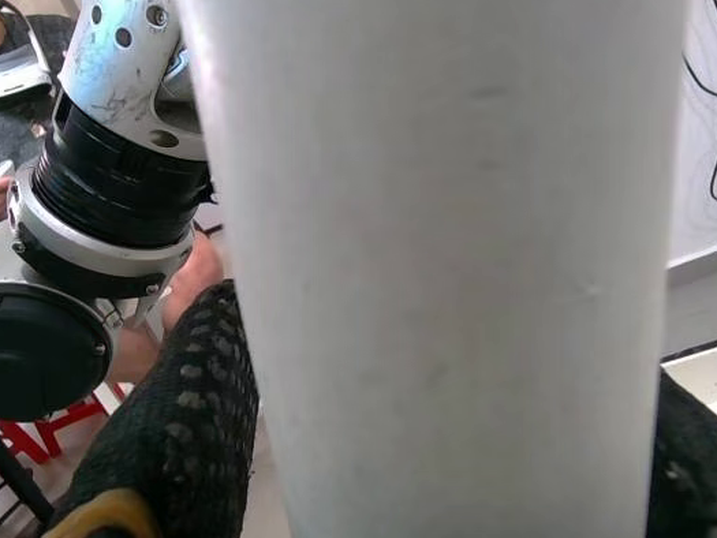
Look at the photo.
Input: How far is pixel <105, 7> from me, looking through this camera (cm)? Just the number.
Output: 14.7
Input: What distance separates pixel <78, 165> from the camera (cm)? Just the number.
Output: 17.4
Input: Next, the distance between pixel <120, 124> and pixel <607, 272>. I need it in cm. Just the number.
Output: 14.9
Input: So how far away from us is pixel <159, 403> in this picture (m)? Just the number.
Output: 0.063
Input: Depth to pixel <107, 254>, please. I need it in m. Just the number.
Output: 0.192
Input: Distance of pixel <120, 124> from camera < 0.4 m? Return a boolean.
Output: True
